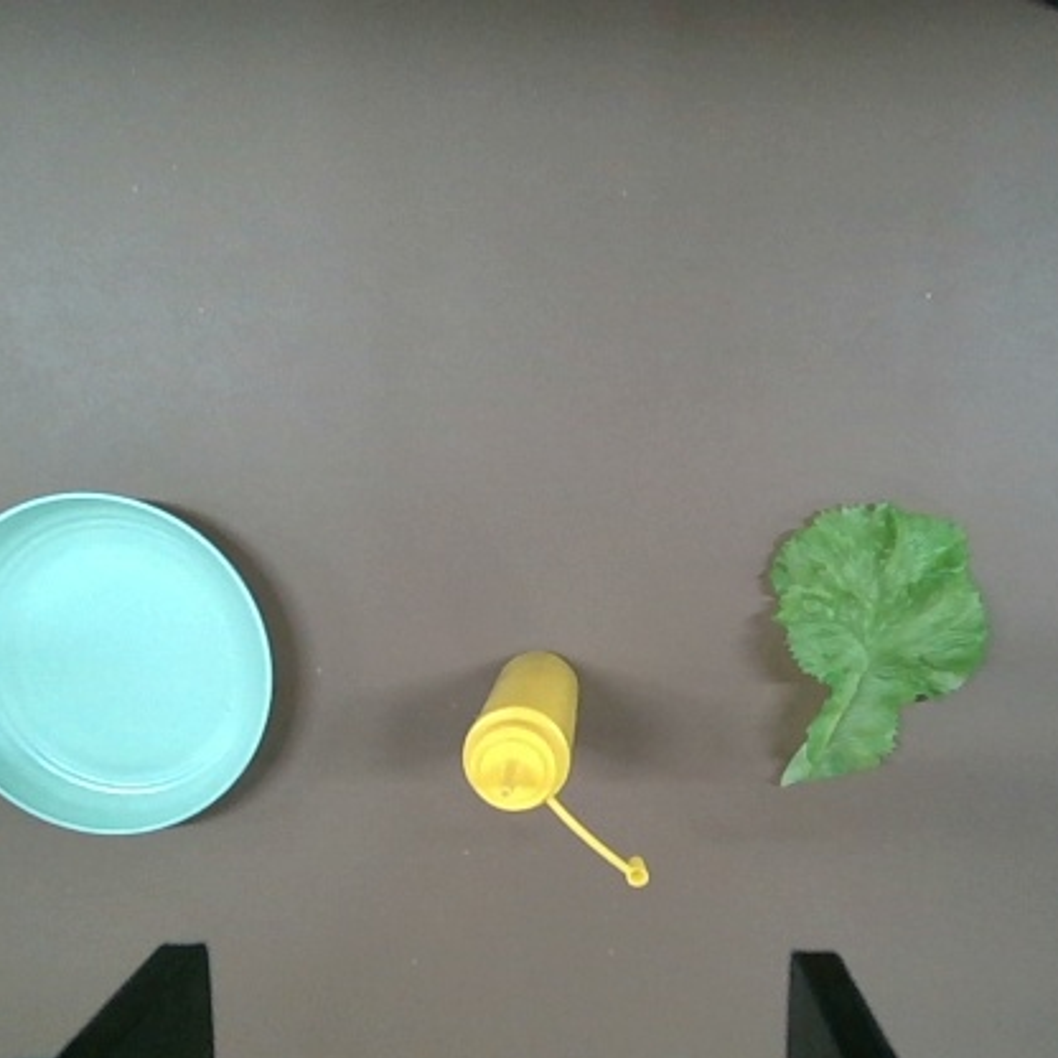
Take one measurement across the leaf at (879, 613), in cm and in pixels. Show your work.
Physical span ~ 14.4 cm
Opposite edges: (872, 503), (888, 755)
Span in the image = sqrt((888 - 872)**2 + (755 - 503)**2) = 253 px
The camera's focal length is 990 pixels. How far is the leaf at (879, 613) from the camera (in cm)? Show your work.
Depth = focal length * physical span / span in the image = 990 * 14.4 / 253 = 56.3 cm
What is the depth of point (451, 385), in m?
0.546
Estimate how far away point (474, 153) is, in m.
0.524
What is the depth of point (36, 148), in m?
0.532
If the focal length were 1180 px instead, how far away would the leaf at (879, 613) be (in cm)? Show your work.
Depth = focal length * physical span / span in the image = 1180 * 14.4 / 253 = 67.2 cm
